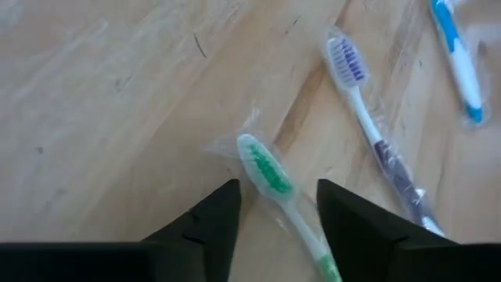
Operator: At a constant speed, which of the blue-bristled toothbrush at (459, 59) or the green-bristled toothbrush at (274, 184) would the camera reach sooner if heading straight for it? Return JSON.
Robot: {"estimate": "the green-bristled toothbrush"}
Operator: When the green-bristled toothbrush at (274, 184) is pulled away from the blue-bristled toothbrush at (459, 59), which side of the green-bristled toothbrush at (274, 184) goes first, left or right? Return JSON.
Robot: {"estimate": "left"}
Operator: Which would a vertical shutter slit moving right-to-left across the frame expose last, the green-bristled toothbrush at (274, 184) or the blue-bristled toothbrush at (459, 59)? Return JSON.
Robot: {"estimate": "the green-bristled toothbrush"}
